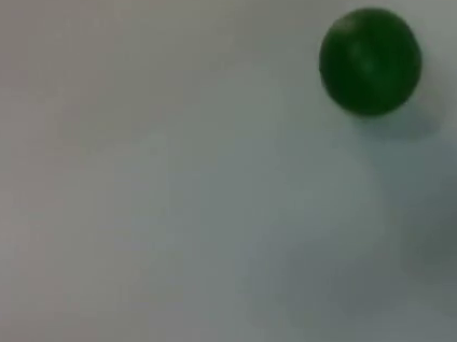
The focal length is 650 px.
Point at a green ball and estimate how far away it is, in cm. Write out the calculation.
Location: (370, 57)
Endpoints: (370, 8), (370, 115)
Size in pixels = 115 − 8 = 107 px
Actual size ≈ 4.3 cm
Distance = focal length × actual size ÷ size in pixels = 650 × 4.3 ÷ 107 = 26.1 cm
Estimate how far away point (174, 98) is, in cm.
30.4
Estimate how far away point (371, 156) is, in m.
0.299
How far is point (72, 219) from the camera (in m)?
0.293
